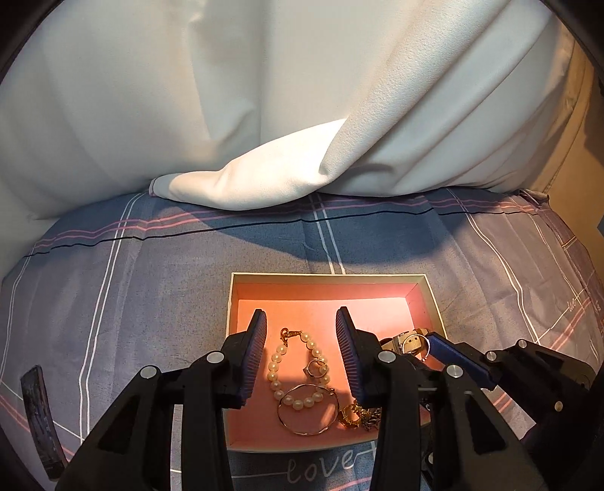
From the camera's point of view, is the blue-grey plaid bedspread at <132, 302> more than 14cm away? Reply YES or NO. YES
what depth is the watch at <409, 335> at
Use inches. Approximately 6.7in
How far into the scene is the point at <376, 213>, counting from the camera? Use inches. Approximately 13.0in
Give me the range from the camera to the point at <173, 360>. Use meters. Approximately 0.183m
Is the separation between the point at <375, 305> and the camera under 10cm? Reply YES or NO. NO
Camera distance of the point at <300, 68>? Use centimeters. Approximately 16.7cm
